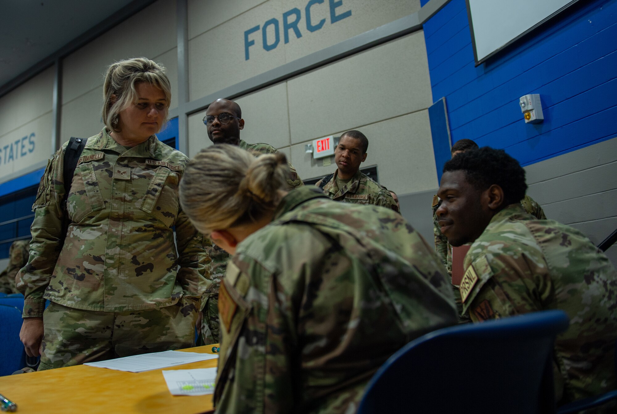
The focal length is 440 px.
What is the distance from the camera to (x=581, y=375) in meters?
1.09

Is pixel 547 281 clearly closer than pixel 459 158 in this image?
Yes

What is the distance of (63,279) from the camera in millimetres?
1501

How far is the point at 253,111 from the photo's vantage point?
503 centimetres

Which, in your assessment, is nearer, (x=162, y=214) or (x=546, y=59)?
(x=162, y=214)

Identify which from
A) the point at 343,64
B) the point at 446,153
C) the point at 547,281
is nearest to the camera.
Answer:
the point at 547,281

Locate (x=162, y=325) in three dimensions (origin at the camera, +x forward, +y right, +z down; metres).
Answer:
(1.55, -0.51, 0.41)

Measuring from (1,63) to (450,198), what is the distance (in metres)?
8.86

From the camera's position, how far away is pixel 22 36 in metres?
6.93

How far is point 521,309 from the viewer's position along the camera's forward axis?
105cm

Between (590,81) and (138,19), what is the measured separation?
19.3ft

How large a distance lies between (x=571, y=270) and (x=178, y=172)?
4.38 feet

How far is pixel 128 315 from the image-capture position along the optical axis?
1487 millimetres

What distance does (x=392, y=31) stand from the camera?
13.4 ft

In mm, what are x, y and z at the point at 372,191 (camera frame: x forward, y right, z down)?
(3094, 445, -107)

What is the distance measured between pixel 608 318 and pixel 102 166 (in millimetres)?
1625

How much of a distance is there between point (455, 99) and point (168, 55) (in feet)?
13.2

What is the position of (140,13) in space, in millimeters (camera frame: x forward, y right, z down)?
(6387, -2409, -2775)

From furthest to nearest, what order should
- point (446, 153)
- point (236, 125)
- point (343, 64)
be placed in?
point (343, 64), point (446, 153), point (236, 125)

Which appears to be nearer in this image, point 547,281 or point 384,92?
point 547,281

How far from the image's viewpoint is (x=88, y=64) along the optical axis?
23.2 ft

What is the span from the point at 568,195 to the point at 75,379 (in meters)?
2.90

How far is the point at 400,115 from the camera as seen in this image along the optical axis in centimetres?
407
